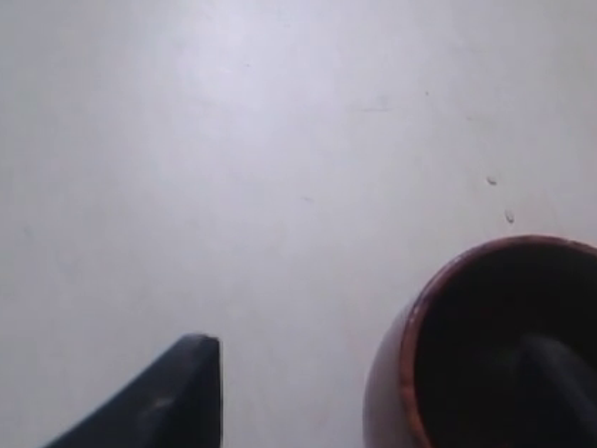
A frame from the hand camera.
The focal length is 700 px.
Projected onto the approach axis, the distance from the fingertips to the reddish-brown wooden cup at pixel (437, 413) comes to 6.4 cm.
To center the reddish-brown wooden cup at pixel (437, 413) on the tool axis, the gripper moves 1.9 cm to the right and 5.5 cm down.
